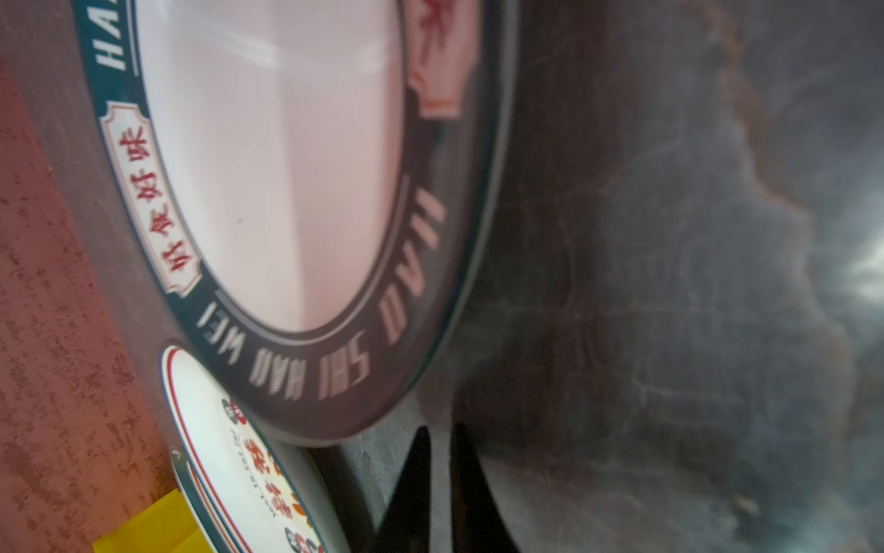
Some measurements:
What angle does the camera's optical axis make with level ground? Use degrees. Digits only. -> 51
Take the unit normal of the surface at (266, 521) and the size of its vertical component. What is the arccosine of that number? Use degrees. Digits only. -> 8
